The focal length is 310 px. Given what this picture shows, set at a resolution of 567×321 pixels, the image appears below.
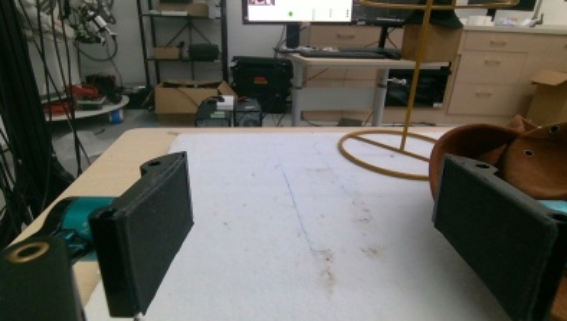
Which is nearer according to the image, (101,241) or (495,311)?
(101,241)

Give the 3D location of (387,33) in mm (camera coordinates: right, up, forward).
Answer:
(665, 809, 1977)

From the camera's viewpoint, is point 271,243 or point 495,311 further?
point 271,243

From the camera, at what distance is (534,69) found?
2720 mm

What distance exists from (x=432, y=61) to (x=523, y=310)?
1.754m

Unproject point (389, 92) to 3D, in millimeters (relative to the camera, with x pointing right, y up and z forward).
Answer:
(963, 617, 2839)

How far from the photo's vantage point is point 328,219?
0.266 meters

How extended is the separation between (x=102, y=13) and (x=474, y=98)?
332.1 centimetres

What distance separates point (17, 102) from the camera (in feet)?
3.069

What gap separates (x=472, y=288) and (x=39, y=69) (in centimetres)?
290.0

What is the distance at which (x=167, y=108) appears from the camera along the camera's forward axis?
2.557 m

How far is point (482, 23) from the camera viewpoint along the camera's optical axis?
2.732 metres

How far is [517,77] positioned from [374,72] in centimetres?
132.3

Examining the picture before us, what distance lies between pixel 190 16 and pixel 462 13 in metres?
2.556

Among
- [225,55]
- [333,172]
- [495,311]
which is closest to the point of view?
[495,311]

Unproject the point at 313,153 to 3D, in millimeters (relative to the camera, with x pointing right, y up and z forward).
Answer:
(38, 9, 403)

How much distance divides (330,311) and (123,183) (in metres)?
0.277

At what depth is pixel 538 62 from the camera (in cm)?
269.7

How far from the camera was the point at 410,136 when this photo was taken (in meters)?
0.468

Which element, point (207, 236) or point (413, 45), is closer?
point (207, 236)

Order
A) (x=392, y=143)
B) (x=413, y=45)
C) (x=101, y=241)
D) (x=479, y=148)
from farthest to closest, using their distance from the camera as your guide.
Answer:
(x=413, y=45) > (x=392, y=143) > (x=479, y=148) > (x=101, y=241)

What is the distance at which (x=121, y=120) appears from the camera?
2578 millimetres

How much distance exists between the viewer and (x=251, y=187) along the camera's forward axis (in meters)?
0.314
